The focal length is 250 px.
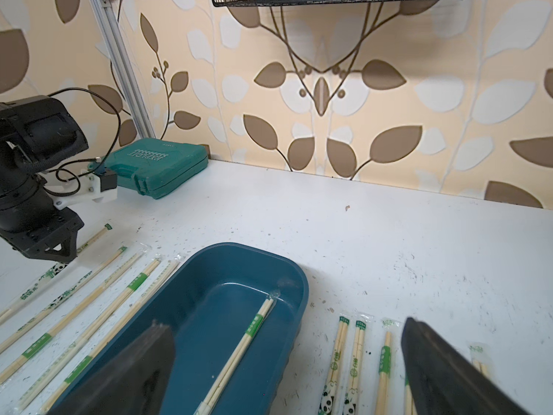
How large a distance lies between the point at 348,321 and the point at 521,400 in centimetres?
16.9

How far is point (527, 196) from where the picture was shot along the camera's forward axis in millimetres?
470

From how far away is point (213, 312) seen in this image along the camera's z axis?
1.112 feet

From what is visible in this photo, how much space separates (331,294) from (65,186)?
0.412m

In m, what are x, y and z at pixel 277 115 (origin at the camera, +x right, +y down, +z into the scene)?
(0.003, -0.215, 0.611)

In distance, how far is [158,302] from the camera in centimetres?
30.5

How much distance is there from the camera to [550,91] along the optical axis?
0.385 metres

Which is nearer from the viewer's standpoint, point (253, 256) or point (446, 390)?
point (446, 390)

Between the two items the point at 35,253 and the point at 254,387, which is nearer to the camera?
the point at 254,387

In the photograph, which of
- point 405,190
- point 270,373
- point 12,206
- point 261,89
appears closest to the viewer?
point 270,373

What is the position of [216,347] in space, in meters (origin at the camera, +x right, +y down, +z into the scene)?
(-0.071, 0.155, 0.302)

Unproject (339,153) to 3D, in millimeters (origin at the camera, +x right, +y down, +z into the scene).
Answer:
(154, -123, 590)

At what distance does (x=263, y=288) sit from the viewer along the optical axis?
352 millimetres

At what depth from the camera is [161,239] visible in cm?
47.8

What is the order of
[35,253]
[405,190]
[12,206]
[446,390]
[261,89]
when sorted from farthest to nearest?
1. [261,89]
2. [405,190]
3. [35,253]
4. [12,206]
5. [446,390]

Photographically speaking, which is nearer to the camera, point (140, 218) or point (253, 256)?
point (253, 256)

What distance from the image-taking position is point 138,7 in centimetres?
62.6

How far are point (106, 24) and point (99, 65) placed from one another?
3.89 inches

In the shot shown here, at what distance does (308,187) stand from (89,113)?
25.29 inches

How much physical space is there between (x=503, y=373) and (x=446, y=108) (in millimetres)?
404

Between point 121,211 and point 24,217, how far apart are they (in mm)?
255

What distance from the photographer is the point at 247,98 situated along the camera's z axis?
2.038ft

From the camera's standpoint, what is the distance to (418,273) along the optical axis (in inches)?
14.24
